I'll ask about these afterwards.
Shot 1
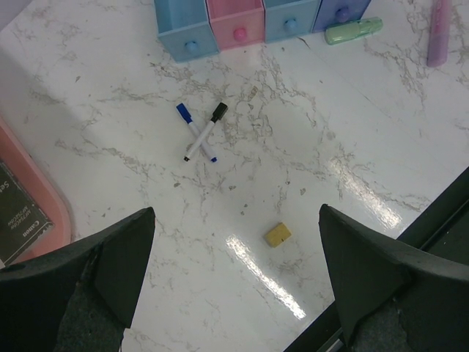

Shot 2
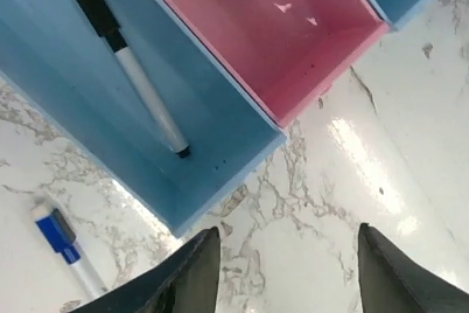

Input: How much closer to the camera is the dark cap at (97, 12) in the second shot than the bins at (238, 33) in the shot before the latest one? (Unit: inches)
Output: 6.6
